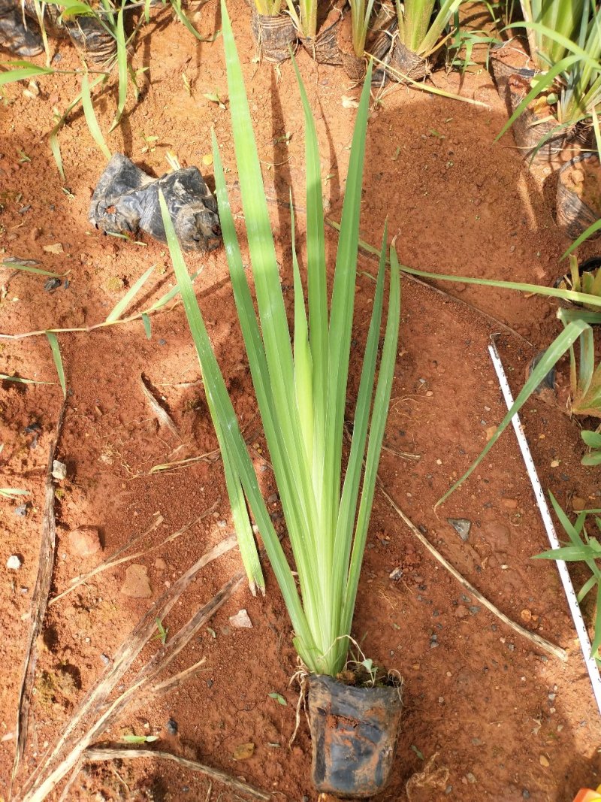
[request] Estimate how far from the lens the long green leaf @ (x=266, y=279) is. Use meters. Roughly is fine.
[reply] Approximately 0.73 meters.
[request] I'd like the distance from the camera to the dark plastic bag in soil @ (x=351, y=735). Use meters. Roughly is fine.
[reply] Its depth is about 0.72 meters.
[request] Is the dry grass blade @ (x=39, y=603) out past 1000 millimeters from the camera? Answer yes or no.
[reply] No
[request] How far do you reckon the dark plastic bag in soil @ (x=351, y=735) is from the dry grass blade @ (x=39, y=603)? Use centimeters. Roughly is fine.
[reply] Approximately 35 centimeters.
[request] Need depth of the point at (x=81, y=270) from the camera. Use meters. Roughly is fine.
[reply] The camera is 0.99 meters from the point at (x=81, y=270).
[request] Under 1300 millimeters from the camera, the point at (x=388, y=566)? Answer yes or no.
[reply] Yes
